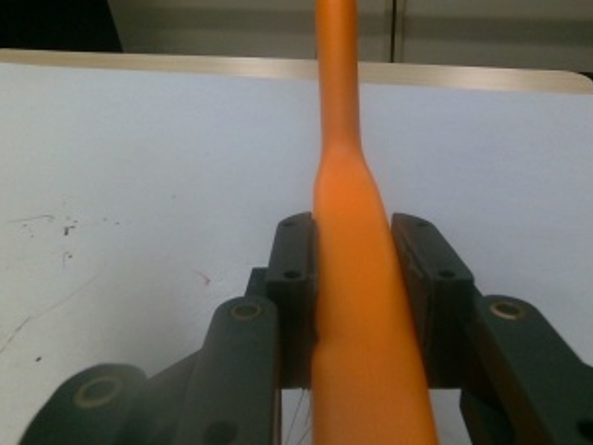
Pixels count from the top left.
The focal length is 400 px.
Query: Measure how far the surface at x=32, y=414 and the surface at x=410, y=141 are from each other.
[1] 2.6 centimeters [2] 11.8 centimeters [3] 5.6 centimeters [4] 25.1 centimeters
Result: 4
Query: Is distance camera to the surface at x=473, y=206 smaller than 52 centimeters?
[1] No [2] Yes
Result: 2
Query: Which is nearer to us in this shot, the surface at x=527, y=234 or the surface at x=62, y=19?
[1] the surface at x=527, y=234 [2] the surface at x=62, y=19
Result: 1
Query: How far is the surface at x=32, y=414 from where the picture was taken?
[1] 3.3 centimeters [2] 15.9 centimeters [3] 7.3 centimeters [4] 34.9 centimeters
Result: 2
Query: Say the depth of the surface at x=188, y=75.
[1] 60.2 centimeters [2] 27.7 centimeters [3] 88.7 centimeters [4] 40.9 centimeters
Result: 4
